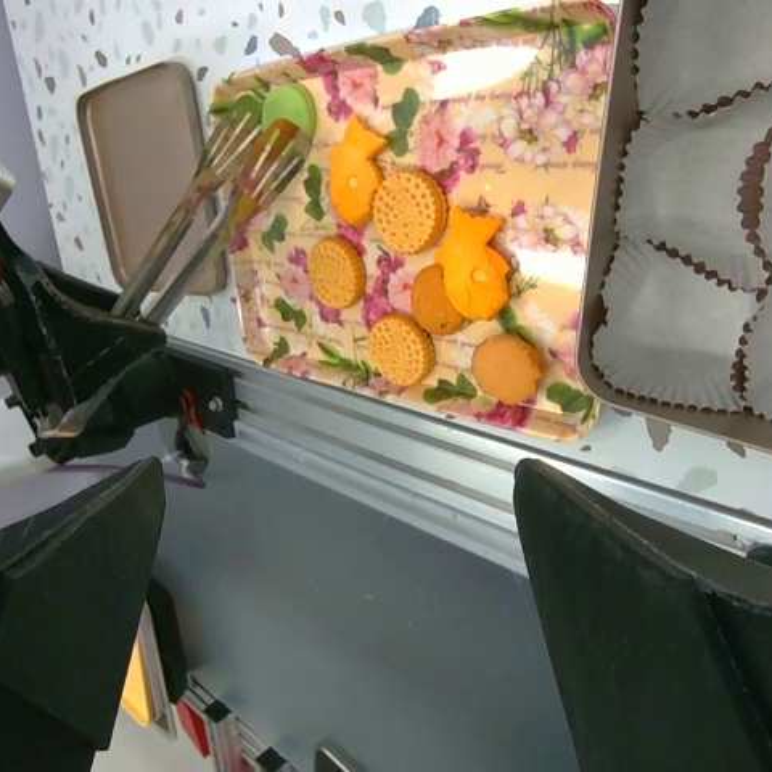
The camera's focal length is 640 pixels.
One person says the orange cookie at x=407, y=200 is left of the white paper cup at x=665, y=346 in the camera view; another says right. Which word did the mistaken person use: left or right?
Right.
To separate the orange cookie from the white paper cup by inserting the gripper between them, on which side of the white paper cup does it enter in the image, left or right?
Left.
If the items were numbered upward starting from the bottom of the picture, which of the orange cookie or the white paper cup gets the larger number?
The orange cookie.
